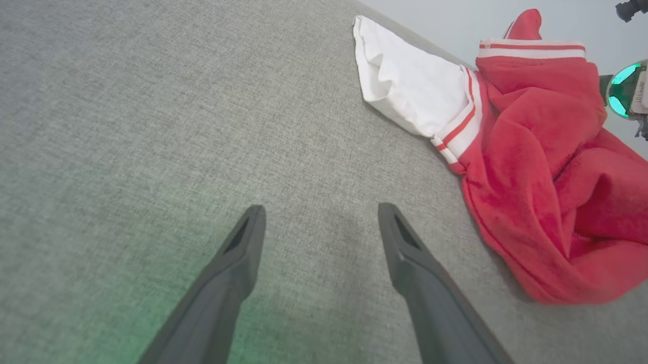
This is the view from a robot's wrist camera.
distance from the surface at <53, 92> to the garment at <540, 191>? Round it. The distance is about 23 centimetres.
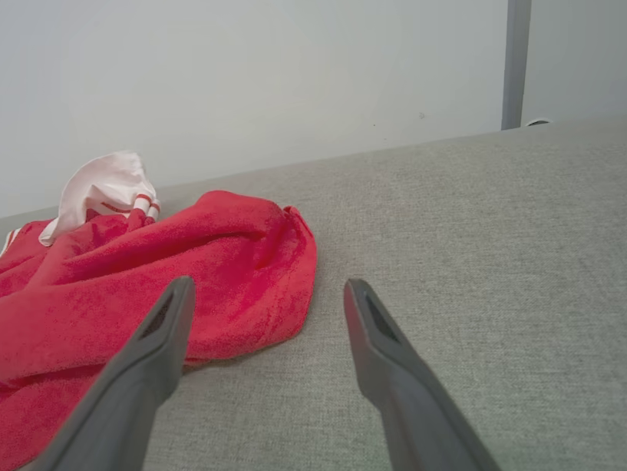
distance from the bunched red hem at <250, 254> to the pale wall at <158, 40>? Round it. The distance is about 43 centimetres.
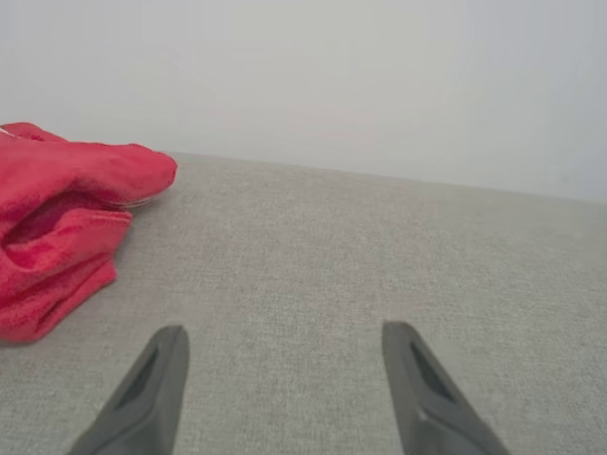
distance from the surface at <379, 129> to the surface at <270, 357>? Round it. The distance is about 47 centimetres.
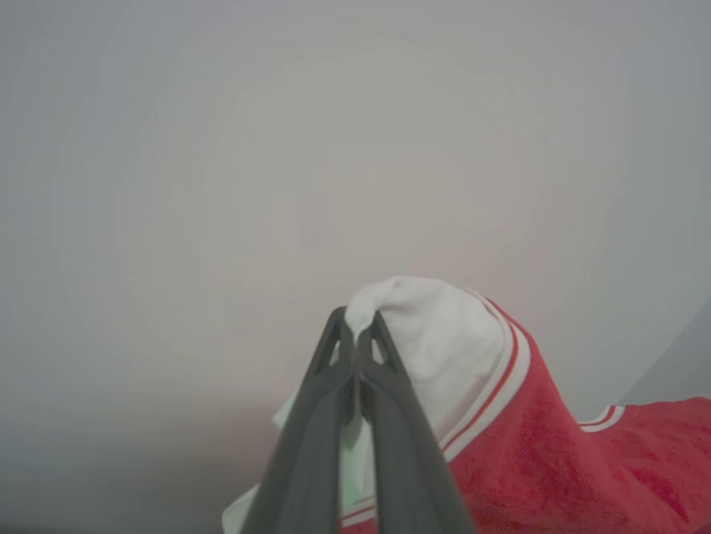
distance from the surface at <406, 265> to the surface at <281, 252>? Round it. The distance is about 10 centimetres.
